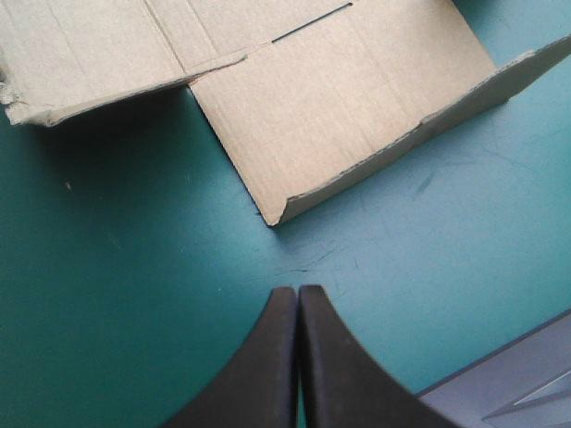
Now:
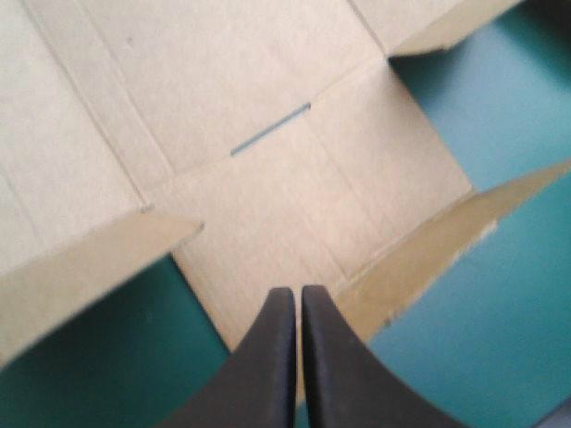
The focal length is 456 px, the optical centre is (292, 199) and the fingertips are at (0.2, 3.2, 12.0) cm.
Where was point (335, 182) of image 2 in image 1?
[372, 74]
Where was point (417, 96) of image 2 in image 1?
[460, 4]
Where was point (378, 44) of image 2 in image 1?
out of view
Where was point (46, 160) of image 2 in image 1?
[102, 29]
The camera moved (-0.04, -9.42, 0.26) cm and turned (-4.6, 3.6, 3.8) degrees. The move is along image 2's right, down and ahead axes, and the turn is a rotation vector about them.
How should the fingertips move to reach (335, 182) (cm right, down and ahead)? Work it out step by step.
In image 1: (372, 74)
Lens distortion: small
Corrected for the turn = (372, 74) rotated by (4.6, -3.6, -3.8) degrees = (335, 31)
Disparity in y = 31 - 182 = -151 px
Pixels from centre = 31 - 199 = -168 px
Depth = (focal length * move down - pixels from centre * move ahead) / disparity = (456 * (-9.42) - (-168) * 0.26) / (-151) = (-4295.52 - (-43.68)) / (-151) = -4251.84 / (-151) = 28.2 cm
Right of the camera = (x - centre x) * depth / focal length = (335 - 292) * 28.2 / 456 = 2.7 cm
Down from the camera = (y - centre y) * depth / focal length = (182 - 199) * 28.2 / 456 = -1.1 cm
From the fingertips = (right, down, depth) - fingertips = (2.7, -1.1, 28.2) - (0.2, 3.2, 12.0) = (2.5, -4.3, 16.2) cm
Between the fingers? no
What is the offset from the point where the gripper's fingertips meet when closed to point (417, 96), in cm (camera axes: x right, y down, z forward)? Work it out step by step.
In image 1: (460, 4)
Lens distortion: small
Corrected for the turn = (460, 4) rotated by (4.6, -3.6, -3.8) degrees = (419, -47)
Disparity in y = -47 - 96 = -143 px
Pixels from centre = -47 - 199 = -246 px
Depth = (focal length * move down - pixels from centre * move ahead) / disparity = (456 * (-9.42) - (-246) * 0.26) / (-143) = (-4295.52 - (-63.96)) / (-143) = -4231.56 / (-143) = 29.6 cm
Right of the camera = (x - centre x) * depth / focal length = (417 - 292) * 29.6 / 456 = 8.1 cm
Down from the camera = (y - centre y) * depth / focal length = (96 - 199) * 29.6 / 456 = -6.7 cm
From the fingertips = (right, down, depth) - fingertips = (8.1, -6.7, 29.6) - (0.2, 3.2, 12.0) = (7.9, -9.9, 17.6) cm
Between the fingers? no
